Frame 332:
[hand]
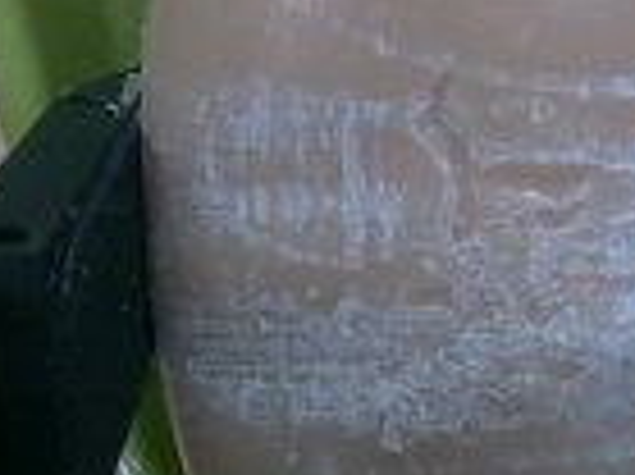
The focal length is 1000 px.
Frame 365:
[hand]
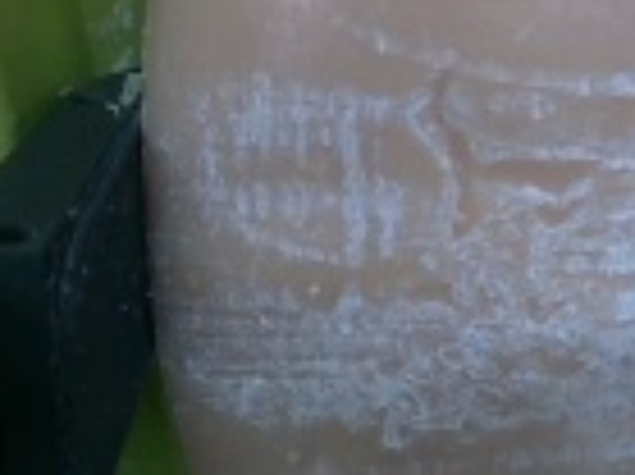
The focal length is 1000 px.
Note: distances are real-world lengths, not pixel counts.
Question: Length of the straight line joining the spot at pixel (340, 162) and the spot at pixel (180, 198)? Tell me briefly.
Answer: Around 14 mm.

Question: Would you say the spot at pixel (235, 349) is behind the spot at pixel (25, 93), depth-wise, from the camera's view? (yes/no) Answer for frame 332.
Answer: No.

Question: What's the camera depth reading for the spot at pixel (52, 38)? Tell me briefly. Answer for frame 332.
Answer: About 111 mm.

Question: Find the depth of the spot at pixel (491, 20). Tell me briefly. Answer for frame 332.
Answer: Roughly 65 mm from the viewpoint.

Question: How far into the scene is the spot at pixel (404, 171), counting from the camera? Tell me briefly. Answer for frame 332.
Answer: Approximately 69 mm.

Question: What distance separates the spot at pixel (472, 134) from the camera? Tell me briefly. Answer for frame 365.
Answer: 69 mm or so.

